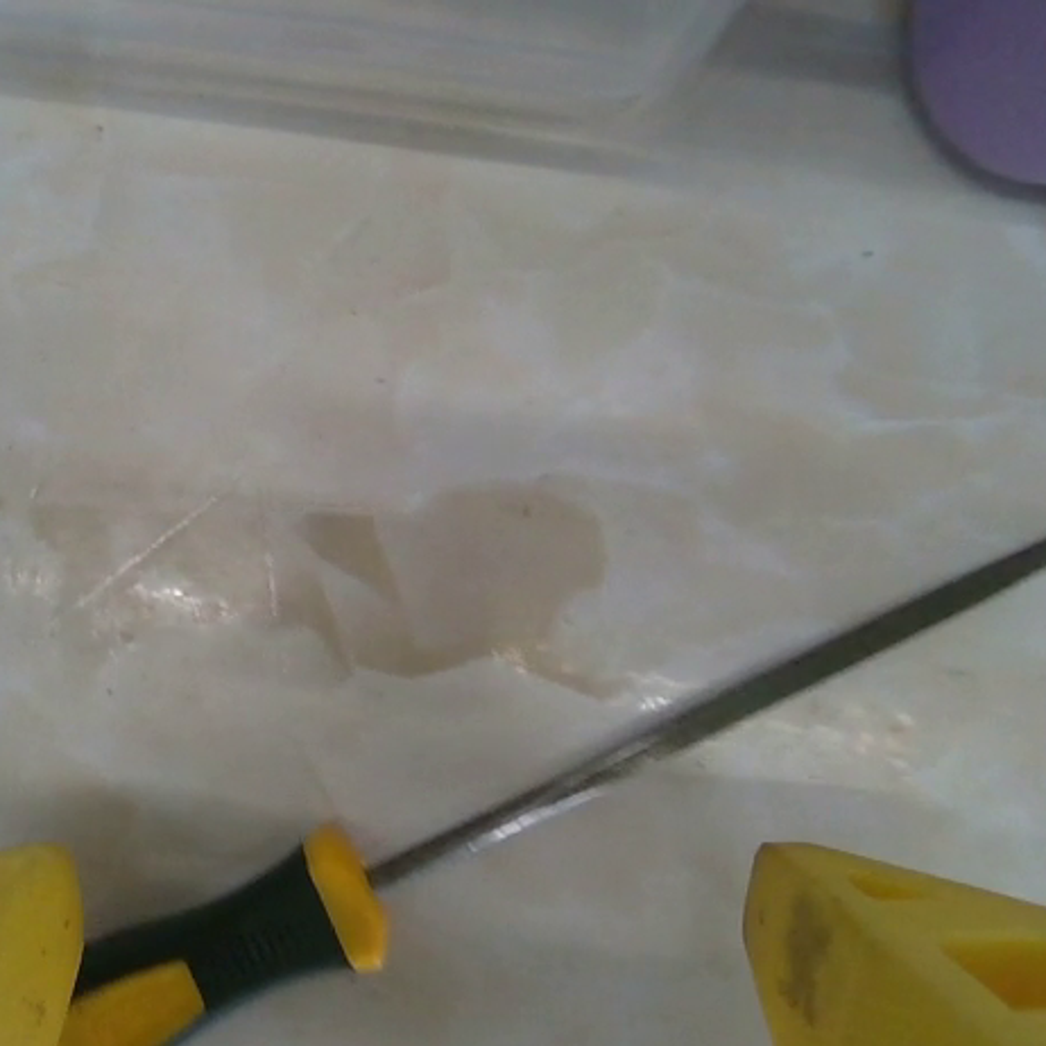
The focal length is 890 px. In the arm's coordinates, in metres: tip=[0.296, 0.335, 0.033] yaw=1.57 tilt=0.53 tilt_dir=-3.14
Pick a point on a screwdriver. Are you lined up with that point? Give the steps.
Screwdriver: pixel (155, 979)
Going straight down, the gripper lands at: (414, 837)
Gap right in the picture ≈ -0.030 m
Gap up in the picture ≈ -0.012 m
Picture right, in the arm's axes = (cos(yaw), sin(yaw)) = (cos(1.57), sin(1.57)) = (0.001, 1.000)
Picture up, in the arm's axes = (-sin(yaw), cos(yaw)) = (-1.000, 0.001)
Move = gap right * picture right + gap up * picture up = -0.030 * (0.001, 1.000) + (-0.012) * (-1.000, 0.001) = (0.012, -0.030) m
Goal = tip + move = (0.296, 0.335) + (0.012, -0.030) = (0.308, 0.305) m
Length of the move = sqrt(0.012^2 + (-0.030)^2) = 0.032 m
Lined up (within 0.02 m)? 0.032 >= 0.02, so no
